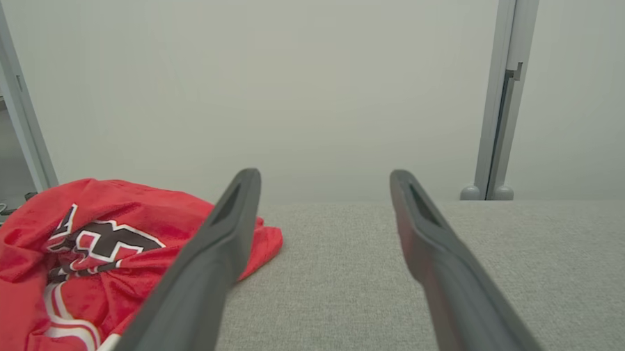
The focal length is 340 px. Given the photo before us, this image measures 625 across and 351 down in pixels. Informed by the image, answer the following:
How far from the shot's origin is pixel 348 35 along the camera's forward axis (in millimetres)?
613

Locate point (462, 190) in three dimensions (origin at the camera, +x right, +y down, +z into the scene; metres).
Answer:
(0.325, 0.034, 0.719)

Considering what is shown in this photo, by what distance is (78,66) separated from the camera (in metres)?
0.70

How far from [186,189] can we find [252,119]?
0.24 metres

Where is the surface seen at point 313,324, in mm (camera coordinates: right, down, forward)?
(1, 115, 269)

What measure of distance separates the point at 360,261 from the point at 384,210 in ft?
0.37

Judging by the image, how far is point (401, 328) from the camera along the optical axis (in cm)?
25.7

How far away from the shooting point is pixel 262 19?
2.036ft

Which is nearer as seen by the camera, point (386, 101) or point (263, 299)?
point (263, 299)

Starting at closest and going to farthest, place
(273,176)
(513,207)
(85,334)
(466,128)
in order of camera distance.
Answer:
1. (85,334)
2. (513,207)
3. (466,128)
4. (273,176)

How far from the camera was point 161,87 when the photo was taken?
0.70 meters

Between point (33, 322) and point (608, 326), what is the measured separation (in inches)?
15.77

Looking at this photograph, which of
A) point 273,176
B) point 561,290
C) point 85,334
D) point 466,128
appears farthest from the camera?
point 273,176

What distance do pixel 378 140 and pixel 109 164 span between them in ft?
1.99

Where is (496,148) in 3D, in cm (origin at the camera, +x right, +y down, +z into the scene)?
(38.4, -5.6, 68.0)

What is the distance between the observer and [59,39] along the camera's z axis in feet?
2.23

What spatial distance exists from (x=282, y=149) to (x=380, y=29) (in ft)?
1.01

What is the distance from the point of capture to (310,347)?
250 millimetres

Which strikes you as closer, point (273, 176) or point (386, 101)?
point (386, 101)

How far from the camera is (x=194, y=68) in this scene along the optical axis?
26.60 inches

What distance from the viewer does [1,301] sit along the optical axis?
0.757 feet

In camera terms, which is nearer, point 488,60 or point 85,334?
point 85,334

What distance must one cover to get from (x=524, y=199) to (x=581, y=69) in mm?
284
